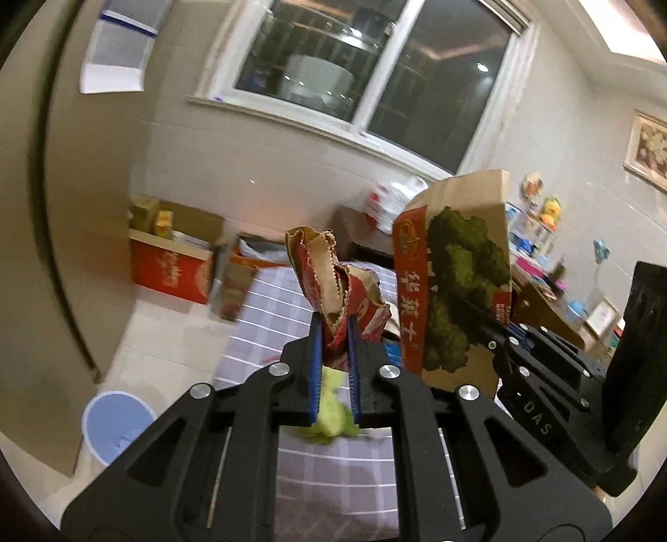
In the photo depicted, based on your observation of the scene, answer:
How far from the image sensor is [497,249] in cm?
15.1

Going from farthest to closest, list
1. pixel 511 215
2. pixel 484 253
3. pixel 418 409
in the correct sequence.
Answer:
pixel 511 215 → pixel 484 253 → pixel 418 409

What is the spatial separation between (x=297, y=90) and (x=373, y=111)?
1.306ft

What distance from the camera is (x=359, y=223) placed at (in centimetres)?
108.8

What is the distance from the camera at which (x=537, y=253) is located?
4.420ft

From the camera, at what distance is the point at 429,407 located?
6.1 centimetres

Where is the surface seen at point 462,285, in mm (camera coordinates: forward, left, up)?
(176, -95, -21)

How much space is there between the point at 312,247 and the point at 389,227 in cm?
100.5

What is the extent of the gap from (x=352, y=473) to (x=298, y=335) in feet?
0.661

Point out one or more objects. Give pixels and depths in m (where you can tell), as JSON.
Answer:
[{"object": "grey checked tablecloth", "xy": [334, 480]}, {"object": "red carton", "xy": [171, 267], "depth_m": 1.032}, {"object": "light blue waste bin", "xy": [115, 421]}]

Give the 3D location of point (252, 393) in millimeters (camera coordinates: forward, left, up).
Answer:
(66, 25, -40)

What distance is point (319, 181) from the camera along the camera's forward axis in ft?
3.850

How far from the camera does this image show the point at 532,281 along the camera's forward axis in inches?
36.08

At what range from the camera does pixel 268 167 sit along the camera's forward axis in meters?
1.104

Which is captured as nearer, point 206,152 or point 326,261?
point 326,261

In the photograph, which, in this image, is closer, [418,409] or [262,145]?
[418,409]

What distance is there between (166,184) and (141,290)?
1.816ft

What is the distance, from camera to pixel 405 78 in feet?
3.449
